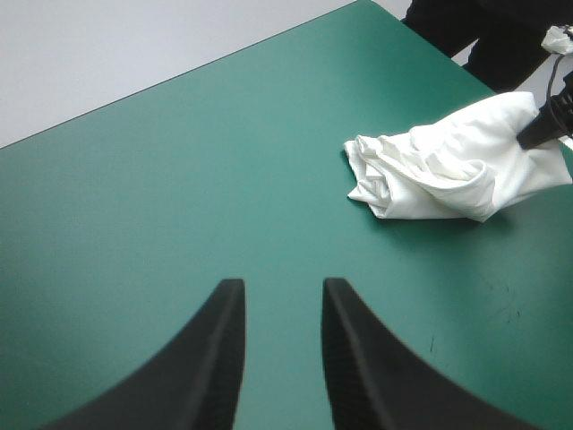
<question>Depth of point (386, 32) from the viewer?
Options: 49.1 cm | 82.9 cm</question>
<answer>82.9 cm</answer>
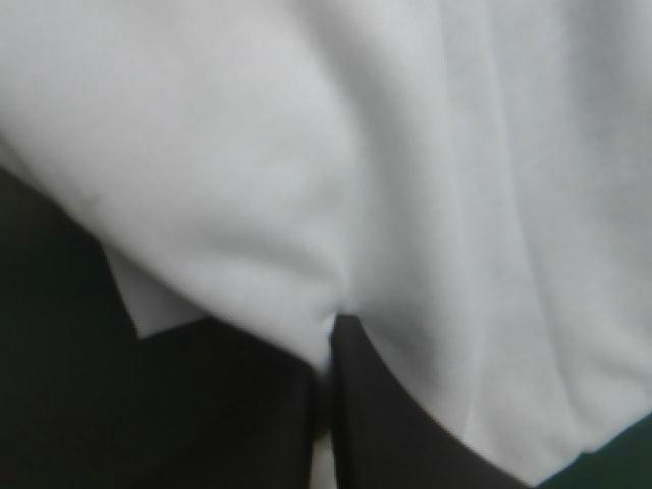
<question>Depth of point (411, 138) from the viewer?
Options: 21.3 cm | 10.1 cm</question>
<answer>10.1 cm</answer>
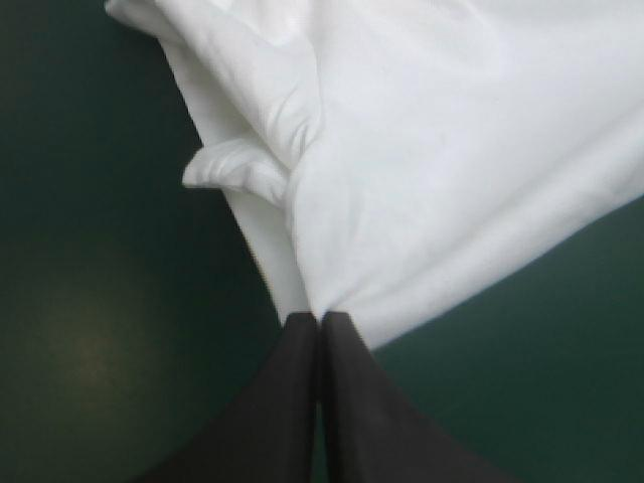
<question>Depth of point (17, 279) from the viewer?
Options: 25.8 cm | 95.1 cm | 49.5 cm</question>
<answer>25.8 cm</answer>
